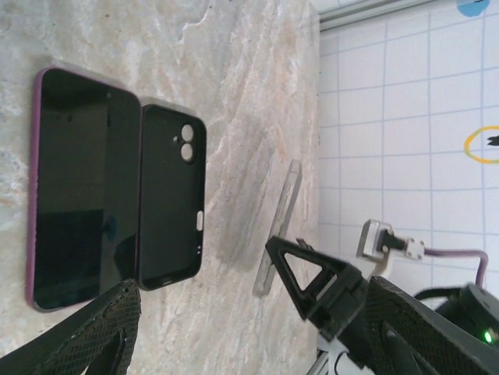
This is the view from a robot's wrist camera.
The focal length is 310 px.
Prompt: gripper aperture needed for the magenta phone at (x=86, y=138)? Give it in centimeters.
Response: I'd say 7.1 centimeters.

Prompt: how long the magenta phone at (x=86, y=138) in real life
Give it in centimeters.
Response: I'd say 14.5 centimeters.

